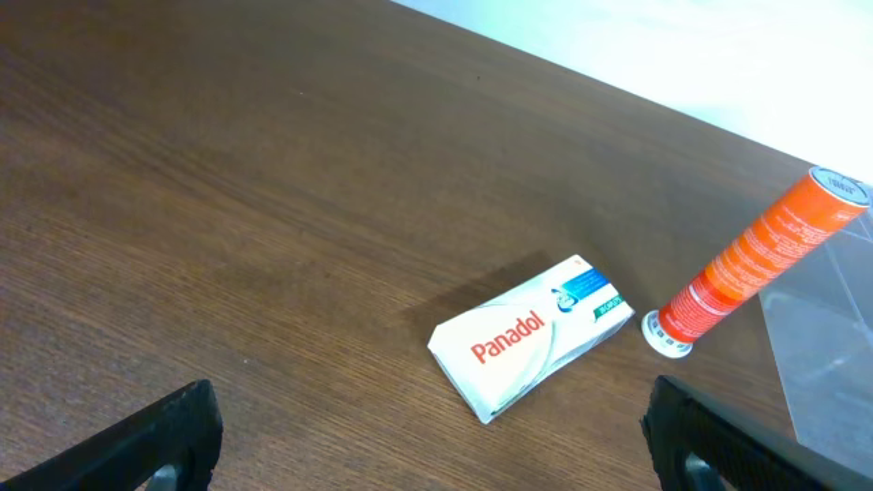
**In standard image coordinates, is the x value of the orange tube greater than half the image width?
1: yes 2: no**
1

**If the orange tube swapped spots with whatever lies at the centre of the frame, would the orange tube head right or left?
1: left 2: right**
1

